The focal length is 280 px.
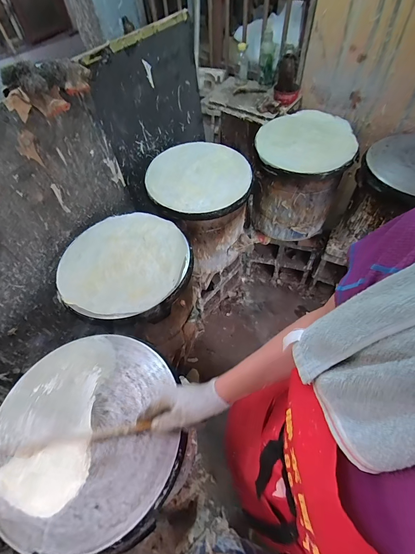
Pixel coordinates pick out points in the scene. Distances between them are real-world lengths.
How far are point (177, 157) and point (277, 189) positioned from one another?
441 millimetres

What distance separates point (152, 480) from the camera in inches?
19.92

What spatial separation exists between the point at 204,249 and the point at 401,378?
1.008 m

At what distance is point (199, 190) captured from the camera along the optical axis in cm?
101.2

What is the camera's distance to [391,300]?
23.1 cm

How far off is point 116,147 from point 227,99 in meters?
0.827

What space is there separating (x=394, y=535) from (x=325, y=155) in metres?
1.159

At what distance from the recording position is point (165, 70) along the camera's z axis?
1176 millimetres

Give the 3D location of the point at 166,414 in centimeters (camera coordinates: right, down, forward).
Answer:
(-7.3, 24.6, 49.9)

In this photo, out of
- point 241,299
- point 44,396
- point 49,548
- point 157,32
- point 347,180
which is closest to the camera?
point 49,548

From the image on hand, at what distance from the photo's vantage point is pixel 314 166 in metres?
1.075

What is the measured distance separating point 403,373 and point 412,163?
1171mm

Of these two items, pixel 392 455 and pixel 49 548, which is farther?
pixel 49 548

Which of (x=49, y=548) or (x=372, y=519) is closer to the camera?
(x=372, y=519)

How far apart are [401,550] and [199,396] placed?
32.5 centimetres

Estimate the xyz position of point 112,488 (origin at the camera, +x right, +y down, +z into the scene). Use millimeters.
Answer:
(-171, 378, 500)

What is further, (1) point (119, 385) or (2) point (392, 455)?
(1) point (119, 385)

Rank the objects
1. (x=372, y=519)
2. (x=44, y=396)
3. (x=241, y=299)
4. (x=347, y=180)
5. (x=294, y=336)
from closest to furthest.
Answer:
(x=372, y=519)
(x=294, y=336)
(x=44, y=396)
(x=347, y=180)
(x=241, y=299)

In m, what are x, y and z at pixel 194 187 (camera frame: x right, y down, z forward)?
(-0.048, -0.328, 1.025)

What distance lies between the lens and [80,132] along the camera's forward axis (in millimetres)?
895

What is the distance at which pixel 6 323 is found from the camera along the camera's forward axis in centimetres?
89.5

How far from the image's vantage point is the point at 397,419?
20.2cm

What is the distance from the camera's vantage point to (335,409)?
263mm
